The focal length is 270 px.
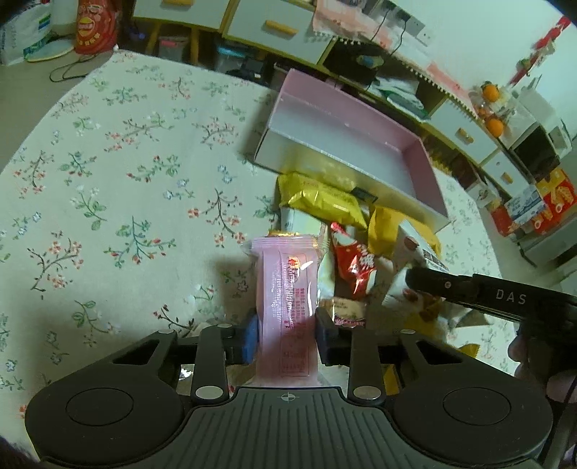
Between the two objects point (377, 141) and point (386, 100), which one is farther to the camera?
point (386, 100)

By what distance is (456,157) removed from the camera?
1.37 metres

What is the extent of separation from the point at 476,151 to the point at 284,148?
134.6 cm

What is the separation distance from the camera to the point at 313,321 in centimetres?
13.9

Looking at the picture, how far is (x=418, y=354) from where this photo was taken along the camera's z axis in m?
0.07

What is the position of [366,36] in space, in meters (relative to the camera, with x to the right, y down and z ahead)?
(0.274, -0.756, 0.711)

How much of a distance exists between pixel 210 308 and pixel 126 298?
0.06m

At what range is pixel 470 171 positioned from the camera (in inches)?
49.95

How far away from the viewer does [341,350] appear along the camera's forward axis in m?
0.09

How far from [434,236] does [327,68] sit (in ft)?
2.87

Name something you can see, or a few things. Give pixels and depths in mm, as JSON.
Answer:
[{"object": "red-and-white packet", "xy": [357, 266], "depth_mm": 214}, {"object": "empty pink box", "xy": [425, 162], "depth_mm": 371}, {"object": "floral tablecloth", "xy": [108, 180], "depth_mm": 194}, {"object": "pink snack packet", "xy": [289, 288], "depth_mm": 143}]

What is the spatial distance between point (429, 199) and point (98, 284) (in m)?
0.40

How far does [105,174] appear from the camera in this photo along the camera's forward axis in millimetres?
195

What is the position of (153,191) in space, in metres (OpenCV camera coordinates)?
(-0.117, -0.050, 0.209)

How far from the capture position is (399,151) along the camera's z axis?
431 mm

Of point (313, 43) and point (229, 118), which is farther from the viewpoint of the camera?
point (313, 43)

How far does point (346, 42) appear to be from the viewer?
74.2 centimetres

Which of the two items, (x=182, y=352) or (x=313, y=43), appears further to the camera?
(x=313, y=43)
